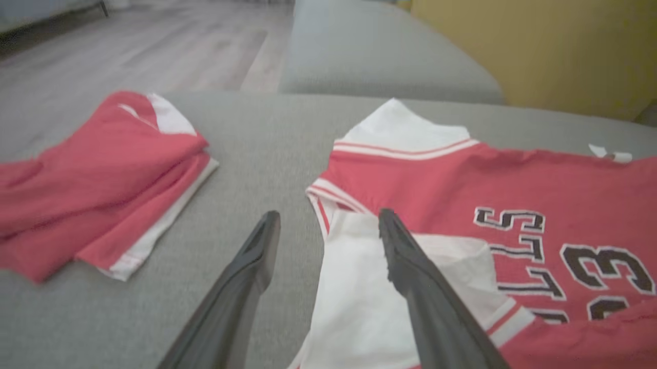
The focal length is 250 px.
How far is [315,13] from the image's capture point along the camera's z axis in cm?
94.4

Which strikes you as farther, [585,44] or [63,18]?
[63,18]

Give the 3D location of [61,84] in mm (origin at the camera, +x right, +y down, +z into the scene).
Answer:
(-1321, -551, 1161)

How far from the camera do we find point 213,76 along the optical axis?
1.335 metres

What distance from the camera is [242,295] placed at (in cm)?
6.9

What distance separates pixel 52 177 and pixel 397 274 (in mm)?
248

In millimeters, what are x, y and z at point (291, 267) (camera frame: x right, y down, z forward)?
(-28, 54, 186)

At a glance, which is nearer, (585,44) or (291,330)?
(291,330)

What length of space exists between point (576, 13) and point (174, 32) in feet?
7.742

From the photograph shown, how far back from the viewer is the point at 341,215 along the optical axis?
204 mm

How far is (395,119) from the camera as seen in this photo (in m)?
0.332

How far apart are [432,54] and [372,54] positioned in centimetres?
17.4

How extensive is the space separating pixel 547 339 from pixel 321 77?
561mm

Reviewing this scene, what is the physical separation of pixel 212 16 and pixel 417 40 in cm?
242.7

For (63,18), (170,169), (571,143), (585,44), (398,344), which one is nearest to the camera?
(398,344)

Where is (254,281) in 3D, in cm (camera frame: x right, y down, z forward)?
(-2.2, 2.6, 7.6)

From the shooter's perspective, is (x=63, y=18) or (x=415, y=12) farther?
(x=63, y=18)

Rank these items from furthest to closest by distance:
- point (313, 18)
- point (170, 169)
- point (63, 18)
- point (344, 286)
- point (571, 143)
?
point (63, 18), point (313, 18), point (571, 143), point (170, 169), point (344, 286)

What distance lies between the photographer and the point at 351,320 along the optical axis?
0.158 metres

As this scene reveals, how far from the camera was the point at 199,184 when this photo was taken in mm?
231

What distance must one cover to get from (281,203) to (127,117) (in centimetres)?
19.6

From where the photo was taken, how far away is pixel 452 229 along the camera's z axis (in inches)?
8.33

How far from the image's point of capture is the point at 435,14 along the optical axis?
1038 millimetres
